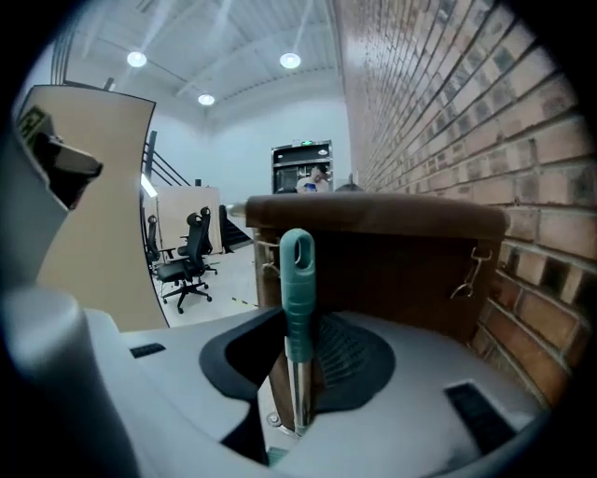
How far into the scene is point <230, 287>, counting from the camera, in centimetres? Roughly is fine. 196cm
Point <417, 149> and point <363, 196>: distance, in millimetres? 638mm
